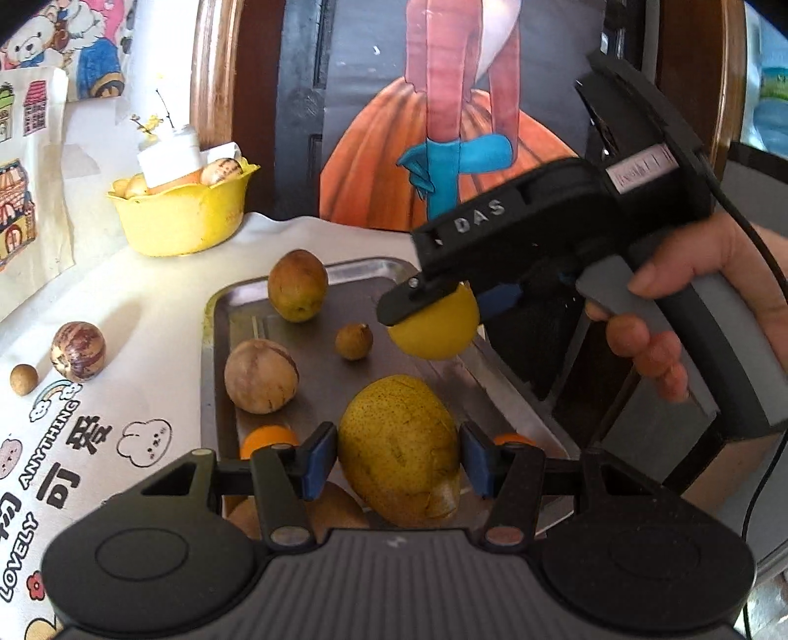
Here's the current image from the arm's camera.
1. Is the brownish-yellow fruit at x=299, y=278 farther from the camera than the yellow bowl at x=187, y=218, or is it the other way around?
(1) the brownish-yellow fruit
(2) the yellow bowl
2
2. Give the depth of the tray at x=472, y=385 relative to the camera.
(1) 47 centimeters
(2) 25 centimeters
2
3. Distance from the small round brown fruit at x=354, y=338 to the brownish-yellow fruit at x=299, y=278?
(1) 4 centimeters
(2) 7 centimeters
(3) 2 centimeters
2
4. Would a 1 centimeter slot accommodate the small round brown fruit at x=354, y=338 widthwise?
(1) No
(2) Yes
1
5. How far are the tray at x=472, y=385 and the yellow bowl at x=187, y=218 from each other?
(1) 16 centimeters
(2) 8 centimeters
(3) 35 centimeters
3
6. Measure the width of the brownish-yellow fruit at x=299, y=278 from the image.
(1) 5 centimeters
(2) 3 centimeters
1
